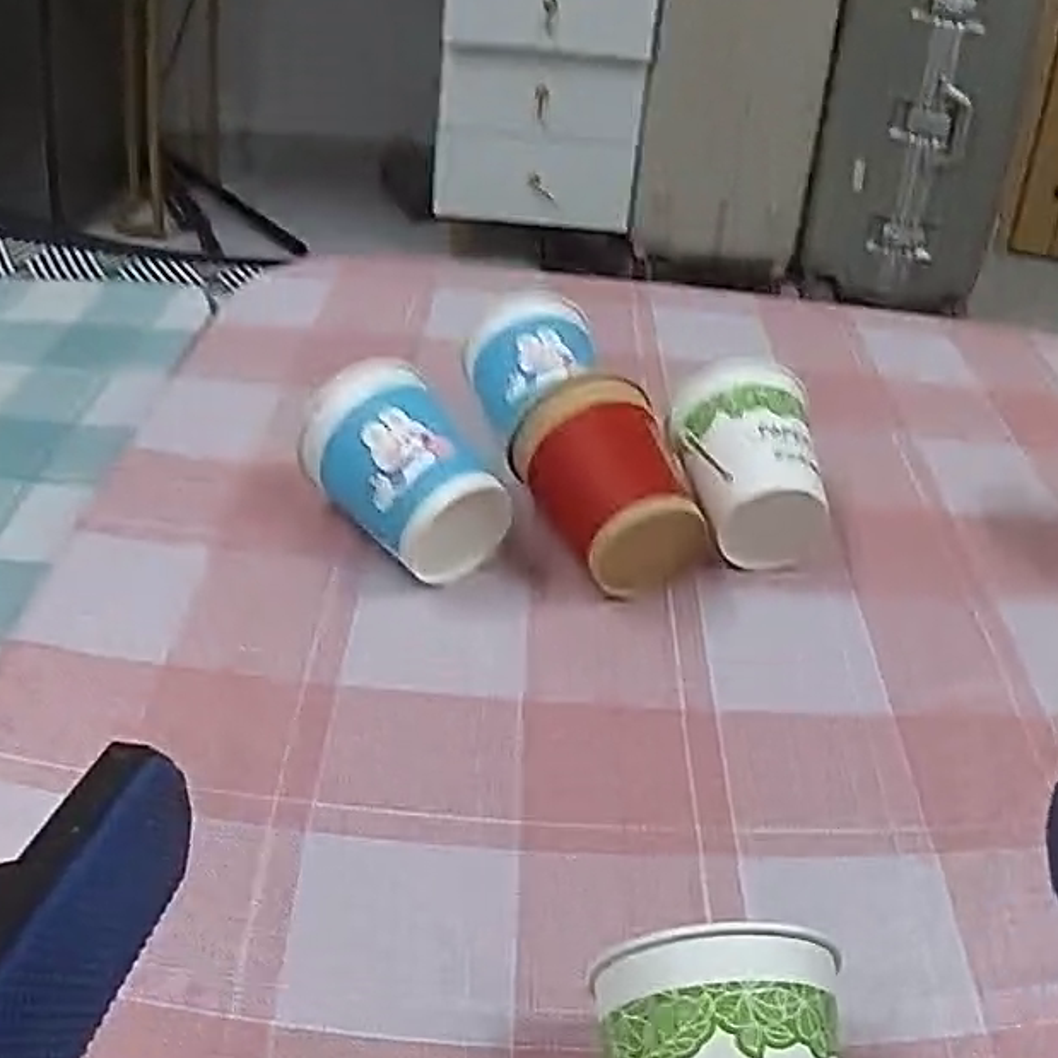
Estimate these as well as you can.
So to get the blue cup at (383, 448) to the white cup at (715, 1019), are we moving it closer to the camera or farther from the camera?
=> closer
Hey, quick question: would the blue cup at (383, 448) be too wide for the gripper if the fingers open to 100 mm? (yes/no)
=> no
The white cup at (715, 1019) is where the blue cup at (383, 448) has to end up. Which way does it move, left or right?
=> right
Which way, up or down in the image, would the white cup at (715, 1019) have to slide to end up at the blue cup at (383, 448)?
=> up
